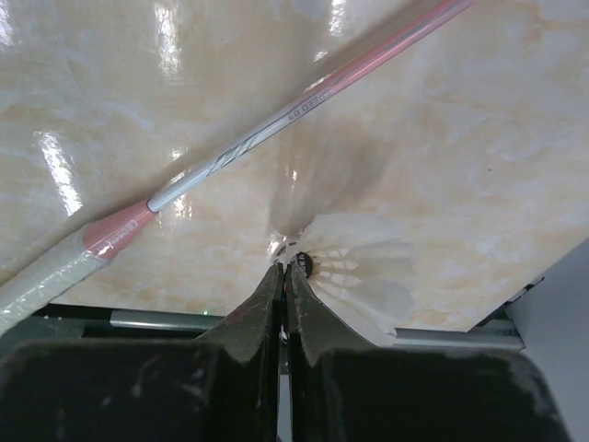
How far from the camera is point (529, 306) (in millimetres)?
350

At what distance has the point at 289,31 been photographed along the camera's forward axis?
131 mm

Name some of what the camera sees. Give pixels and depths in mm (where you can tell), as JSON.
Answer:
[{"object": "racket", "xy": [248, 143], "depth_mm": 154}, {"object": "shuttlecock", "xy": [355, 267]}]

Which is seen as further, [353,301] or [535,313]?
[535,313]

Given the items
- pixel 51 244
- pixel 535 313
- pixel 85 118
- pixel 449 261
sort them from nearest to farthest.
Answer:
pixel 85 118 → pixel 51 244 → pixel 449 261 → pixel 535 313

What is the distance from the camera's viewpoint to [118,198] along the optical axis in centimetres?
19.3

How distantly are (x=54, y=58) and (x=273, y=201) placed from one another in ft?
0.37

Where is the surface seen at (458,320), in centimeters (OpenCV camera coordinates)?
(14.6, 8.6, 31.8)

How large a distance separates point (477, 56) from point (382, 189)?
75 mm

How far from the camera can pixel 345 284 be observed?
17.6 cm

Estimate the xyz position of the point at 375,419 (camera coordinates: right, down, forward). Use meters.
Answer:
(0.007, 0.016, 0.030)

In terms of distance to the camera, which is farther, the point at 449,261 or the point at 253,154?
the point at 449,261

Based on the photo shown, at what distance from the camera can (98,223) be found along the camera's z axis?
0.19 m

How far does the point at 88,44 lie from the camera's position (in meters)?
0.13

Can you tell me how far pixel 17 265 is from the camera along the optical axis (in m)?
0.24

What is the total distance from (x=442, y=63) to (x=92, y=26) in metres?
0.13

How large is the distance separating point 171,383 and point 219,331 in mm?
51

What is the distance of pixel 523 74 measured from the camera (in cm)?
14.5
